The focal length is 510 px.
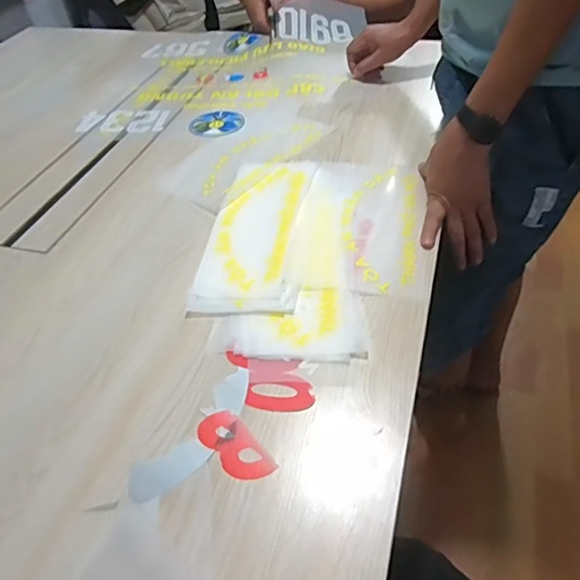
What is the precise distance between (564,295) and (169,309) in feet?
4.587

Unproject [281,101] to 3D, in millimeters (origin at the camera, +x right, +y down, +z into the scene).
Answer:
(-18, -378, 1015)

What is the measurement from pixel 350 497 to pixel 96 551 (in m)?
0.215

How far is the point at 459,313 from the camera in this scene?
0.837 metres

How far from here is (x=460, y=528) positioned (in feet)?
3.645

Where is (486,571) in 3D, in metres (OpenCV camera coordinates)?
(0.412, 0.592, 1.062)

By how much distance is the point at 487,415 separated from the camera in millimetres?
1302

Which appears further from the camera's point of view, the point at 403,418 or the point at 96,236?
the point at 96,236

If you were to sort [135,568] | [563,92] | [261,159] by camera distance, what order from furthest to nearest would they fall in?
[261,159]
[563,92]
[135,568]

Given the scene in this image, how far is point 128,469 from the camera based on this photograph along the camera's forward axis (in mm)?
468

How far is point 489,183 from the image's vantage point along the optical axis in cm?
67.9

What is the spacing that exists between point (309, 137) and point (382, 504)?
2.153 ft

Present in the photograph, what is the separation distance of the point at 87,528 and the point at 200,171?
22.87 inches

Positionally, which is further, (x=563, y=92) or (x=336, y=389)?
(x=563, y=92)

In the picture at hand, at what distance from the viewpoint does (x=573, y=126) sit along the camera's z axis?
68.3cm

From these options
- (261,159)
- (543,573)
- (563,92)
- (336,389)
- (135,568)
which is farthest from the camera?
(543,573)

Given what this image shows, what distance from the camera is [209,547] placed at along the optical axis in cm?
41.1

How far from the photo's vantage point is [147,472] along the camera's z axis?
0.465 meters

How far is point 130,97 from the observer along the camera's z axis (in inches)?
43.44

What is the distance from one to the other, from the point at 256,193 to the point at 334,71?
468 mm

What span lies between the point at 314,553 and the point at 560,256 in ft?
5.088

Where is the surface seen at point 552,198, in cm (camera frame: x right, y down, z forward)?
(36.5, -12.7, 70.3)

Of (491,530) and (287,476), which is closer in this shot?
(287,476)
